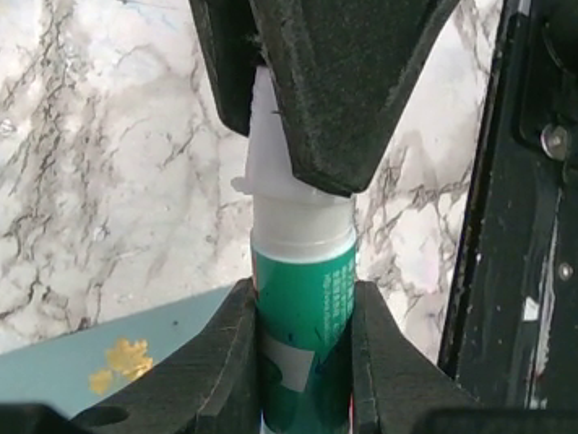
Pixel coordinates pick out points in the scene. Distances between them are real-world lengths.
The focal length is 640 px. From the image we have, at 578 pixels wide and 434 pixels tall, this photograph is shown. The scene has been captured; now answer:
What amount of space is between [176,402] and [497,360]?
372 mm

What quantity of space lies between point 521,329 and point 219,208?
224 millimetres

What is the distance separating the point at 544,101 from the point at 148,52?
0.962 ft

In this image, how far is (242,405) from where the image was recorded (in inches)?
3.15

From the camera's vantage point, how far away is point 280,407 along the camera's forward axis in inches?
3.55

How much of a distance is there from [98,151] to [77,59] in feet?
0.17

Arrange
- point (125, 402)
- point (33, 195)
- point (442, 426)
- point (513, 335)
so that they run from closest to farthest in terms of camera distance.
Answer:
point (442, 426), point (125, 402), point (33, 195), point (513, 335)

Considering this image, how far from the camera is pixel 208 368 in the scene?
0.309 ft

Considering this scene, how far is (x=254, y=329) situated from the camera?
114mm

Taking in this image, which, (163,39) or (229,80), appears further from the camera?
(163,39)

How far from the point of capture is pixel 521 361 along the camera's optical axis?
1.376ft

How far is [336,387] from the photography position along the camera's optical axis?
0.281 ft

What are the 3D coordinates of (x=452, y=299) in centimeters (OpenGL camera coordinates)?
(10.9, -5.5, -41.7)

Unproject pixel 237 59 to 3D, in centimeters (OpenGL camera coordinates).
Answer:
(-0.8, 2.6, -10.8)

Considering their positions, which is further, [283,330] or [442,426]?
[283,330]

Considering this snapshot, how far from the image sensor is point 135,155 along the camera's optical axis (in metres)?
0.35

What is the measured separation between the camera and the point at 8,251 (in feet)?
1.03

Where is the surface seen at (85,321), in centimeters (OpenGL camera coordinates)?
(-10.0, -5.1, -32.1)

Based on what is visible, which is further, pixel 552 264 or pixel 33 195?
pixel 552 264

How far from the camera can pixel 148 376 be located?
0.09 metres

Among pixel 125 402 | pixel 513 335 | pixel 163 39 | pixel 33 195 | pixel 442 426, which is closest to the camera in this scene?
pixel 442 426

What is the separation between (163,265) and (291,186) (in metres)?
0.25

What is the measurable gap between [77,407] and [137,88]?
168 mm
